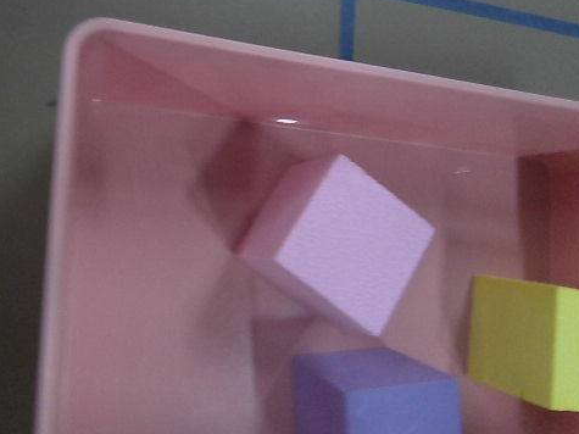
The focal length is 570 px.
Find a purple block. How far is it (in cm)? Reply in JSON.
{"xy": [369, 390], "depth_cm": 25.8}
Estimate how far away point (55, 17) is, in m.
0.298
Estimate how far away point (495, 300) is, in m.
0.333
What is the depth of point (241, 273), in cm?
30.9
